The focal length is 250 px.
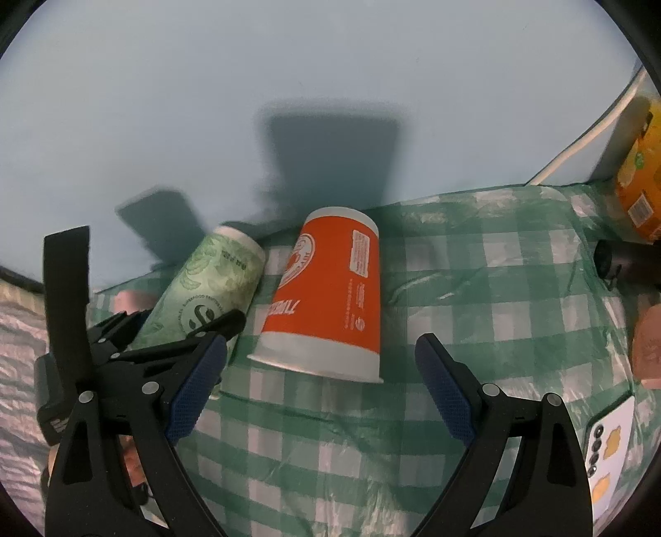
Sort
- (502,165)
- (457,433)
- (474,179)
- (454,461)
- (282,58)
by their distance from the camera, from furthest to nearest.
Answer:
(474,179), (502,165), (454,461), (282,58), (457,433)

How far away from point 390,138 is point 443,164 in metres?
0.052

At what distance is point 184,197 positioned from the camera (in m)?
0.185

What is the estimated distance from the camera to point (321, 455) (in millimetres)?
168

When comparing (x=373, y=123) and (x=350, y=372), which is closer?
(x=350, y=372)

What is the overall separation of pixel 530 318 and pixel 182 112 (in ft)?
0.911

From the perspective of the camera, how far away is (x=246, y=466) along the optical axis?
0.182m

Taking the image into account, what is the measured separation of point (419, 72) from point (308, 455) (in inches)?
10.90

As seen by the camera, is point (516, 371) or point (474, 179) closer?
point (516, 371)

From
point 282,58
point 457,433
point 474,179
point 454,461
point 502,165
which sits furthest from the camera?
point 474,179

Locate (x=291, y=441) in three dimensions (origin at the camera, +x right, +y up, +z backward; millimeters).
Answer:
(-25, -147, -181)

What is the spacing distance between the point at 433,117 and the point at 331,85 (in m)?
0.066

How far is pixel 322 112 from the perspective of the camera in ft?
0.415

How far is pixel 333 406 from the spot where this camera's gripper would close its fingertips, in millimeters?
90

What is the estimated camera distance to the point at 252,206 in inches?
8.20

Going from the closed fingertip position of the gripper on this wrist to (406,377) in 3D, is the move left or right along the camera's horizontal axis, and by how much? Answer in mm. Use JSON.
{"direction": "right", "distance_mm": 63}

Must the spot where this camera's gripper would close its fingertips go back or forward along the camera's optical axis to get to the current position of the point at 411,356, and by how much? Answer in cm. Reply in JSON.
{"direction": "forward", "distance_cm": 4.6}

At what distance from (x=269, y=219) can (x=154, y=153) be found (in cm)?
12.0

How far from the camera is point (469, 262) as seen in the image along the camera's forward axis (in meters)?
0.180

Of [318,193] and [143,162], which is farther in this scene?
[318,193]

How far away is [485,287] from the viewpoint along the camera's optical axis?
170mm

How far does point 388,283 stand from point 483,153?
0.425ft

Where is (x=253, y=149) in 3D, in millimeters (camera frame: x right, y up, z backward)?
(-44, 77, -149)

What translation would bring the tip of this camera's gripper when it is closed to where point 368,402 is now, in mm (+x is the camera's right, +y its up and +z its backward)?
(35, -65, -44)

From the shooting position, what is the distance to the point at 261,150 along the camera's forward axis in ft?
0.494

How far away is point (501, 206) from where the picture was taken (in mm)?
179

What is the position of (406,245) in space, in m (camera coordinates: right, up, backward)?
(0.071, 0.019, -0.203)
